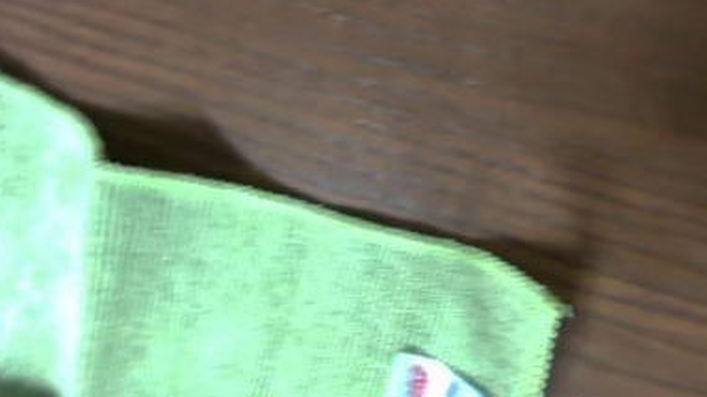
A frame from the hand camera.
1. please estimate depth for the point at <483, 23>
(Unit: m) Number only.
0.166
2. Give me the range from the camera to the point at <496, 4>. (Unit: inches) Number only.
6.5
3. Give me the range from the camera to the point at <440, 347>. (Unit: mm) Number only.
170
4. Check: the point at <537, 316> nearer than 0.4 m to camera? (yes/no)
Yes.
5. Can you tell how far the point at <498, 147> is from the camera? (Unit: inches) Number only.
6.5
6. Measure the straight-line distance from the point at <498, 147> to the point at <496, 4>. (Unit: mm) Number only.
39
